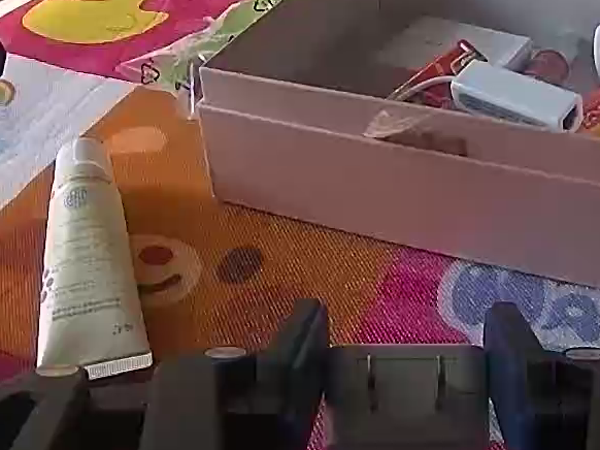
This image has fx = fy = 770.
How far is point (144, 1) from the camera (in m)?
0.541
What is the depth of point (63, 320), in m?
0.264
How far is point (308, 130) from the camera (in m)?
0.302
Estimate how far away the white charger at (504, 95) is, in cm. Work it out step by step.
Real size: about 6.1 cm
Edges: (454, 79), (578, 120)
Size in pixels = sqrt((578 - 454)^2 + (120 - 79)^2) = 131 px
Distance = focal length * real size / size in pixels = 770 * 6.1 / 131 = 35.9 cm
